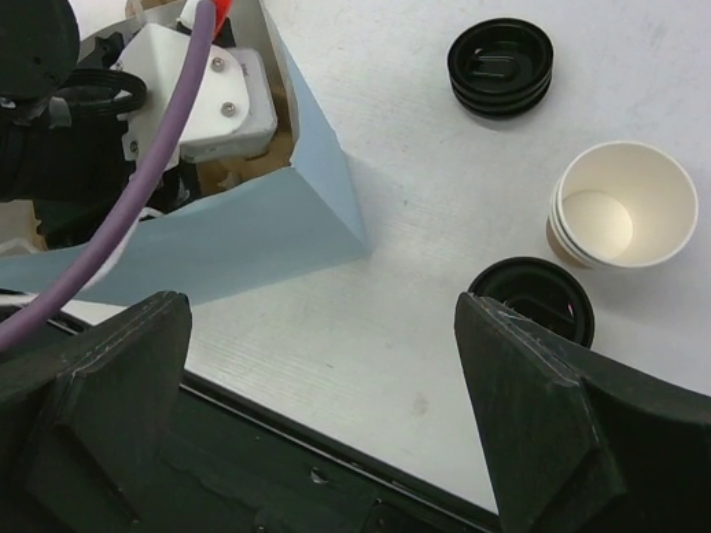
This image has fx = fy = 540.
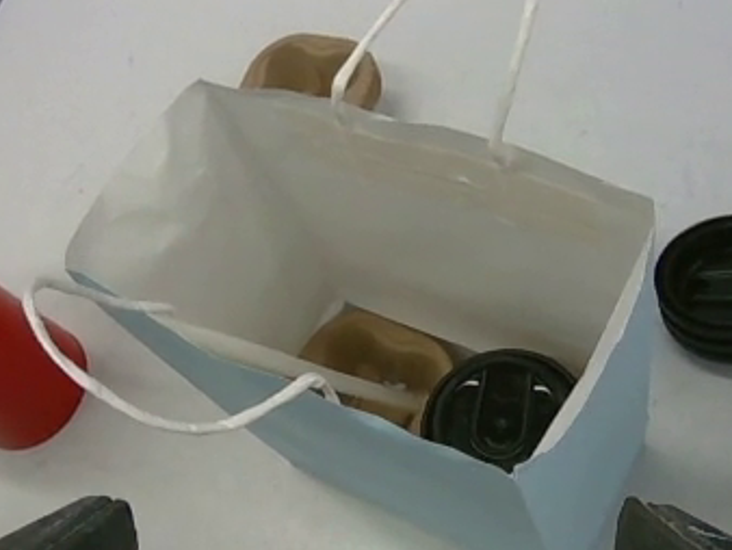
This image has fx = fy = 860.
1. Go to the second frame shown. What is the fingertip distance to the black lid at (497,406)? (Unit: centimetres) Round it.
29 cm
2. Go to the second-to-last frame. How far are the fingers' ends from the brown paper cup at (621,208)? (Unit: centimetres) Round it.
38 cm
